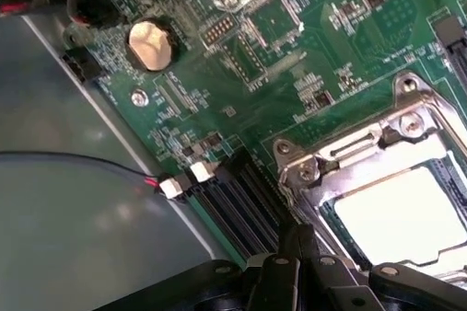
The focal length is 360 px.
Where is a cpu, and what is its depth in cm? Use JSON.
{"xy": [399, 213], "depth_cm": 14.6}
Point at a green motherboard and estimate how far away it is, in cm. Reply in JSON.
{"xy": [251, 31], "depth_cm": 14.0}
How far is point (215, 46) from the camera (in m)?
0.15
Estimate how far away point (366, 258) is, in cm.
16.3
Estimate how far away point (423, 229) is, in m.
0.15
